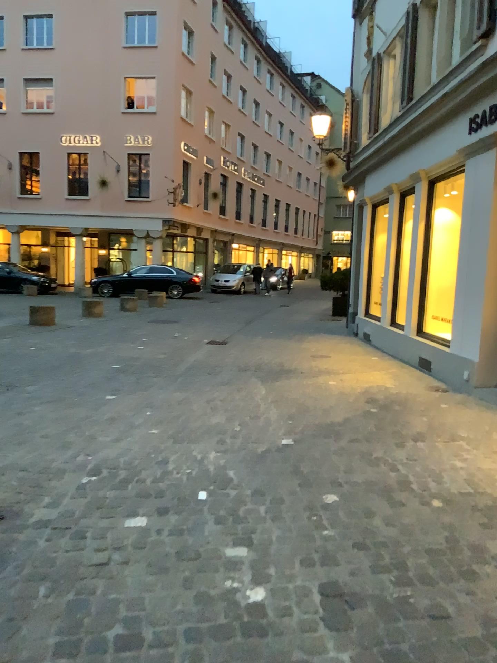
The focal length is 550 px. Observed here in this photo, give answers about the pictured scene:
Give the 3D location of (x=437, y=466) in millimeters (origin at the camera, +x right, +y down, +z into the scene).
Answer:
(1255, 937, 3615)

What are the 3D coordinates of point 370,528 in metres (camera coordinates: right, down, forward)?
(0.61, 1.02, 2.73)

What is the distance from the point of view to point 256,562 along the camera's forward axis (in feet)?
7.87

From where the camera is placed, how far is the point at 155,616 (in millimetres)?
2014

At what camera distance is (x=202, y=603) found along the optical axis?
210cm

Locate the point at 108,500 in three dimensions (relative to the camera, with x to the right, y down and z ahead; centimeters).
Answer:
(-76, 96, 300)

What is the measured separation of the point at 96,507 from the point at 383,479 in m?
1.71

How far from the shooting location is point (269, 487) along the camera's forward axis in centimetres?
324

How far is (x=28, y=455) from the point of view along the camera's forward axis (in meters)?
3.65

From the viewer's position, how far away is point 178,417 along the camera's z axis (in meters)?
4.68

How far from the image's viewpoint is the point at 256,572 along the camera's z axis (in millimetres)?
2318

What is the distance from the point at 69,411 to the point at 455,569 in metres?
3.39

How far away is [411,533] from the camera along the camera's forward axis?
2680mm

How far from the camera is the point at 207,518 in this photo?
2.81m

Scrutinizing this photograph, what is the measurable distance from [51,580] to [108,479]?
42.5 inches

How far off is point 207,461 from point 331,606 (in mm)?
1681
